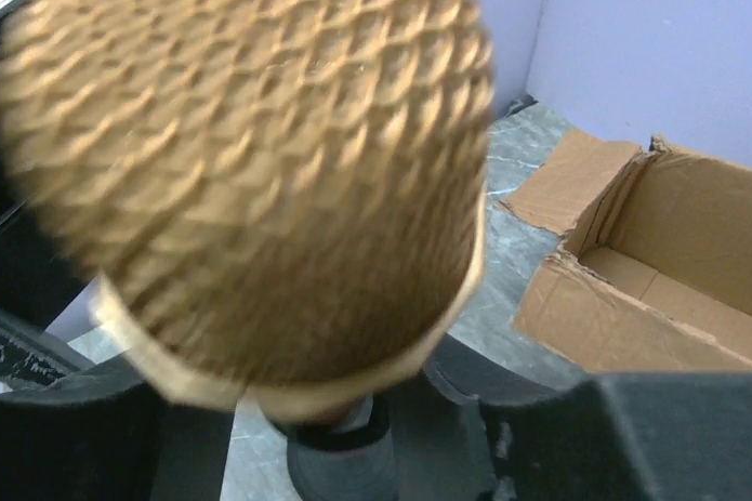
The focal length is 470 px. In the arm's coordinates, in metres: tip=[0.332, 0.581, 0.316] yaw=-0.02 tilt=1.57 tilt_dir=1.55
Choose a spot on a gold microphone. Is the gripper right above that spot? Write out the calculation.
Gold microphone: pixel (240, 119)
Where the gripper would land: (399, 498)
Gap right in the image ≈ 0.014 m, ignoring height (the point only appears left of the landing spot because of the viewpoint)
Gap up in the image ≈ -0.035 m, ignoring height (the point only appears above the landing spot because of the viewpoint)
Image right, in the arm's axes = (cos(yaw), sin(yaw)) = (cos(-0.02), sin(-0.02)) = (1.000, -0.020)
Image up, in the arm's axes = (-sin(yaw), cos(yaw)) = (0.020, 1.000)
Move = gap right × image right + gap up × image up = 0.014 × (1.000, -0.020) + (-0.035) × (0.020, 1.000) = (0.013, -0.035) m
Goal = tip + move = (0.332, 0.581) + (0.013, -0.035) = (0.345, 0.546) m
Length of the move = √(0.013² + (-0.035)²) = 0.037 m
Lined up (within 0.02 m)? 0.037 ≥ 0.02, so no
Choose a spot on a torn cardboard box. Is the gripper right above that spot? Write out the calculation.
Torn cardboard box: pixel (645, 251)
Where the gripper would land: (399, 498)
Gap right in the image ≈ 0.250 m
Gap up in the image ≈ 0.194 m
Image right, in the arm's axes = (cos(yaw), sin(yaw)) = (cos(-0.02), sin(-0.02)) = (1.000, -0.020)
Image up, in the arm's axes = (-sin(yaw), cos(yaw)) = (0.020, 1.000)
Move = gap right × image right + gap up × image up = 0.250 × (1.000, -0.020) + 0.194 × (0.020, 1.000) = (0.254, 0.189) m
Goal = tip + move = (0.332, 0.581) + (0.254, 0.189) = (0.586, 0.770) m
Length of the move = √(0.254² + 0.189²) = 0.317 m
Lined up (within 0.02 m)? 0.317 ≥ 0.02, so no
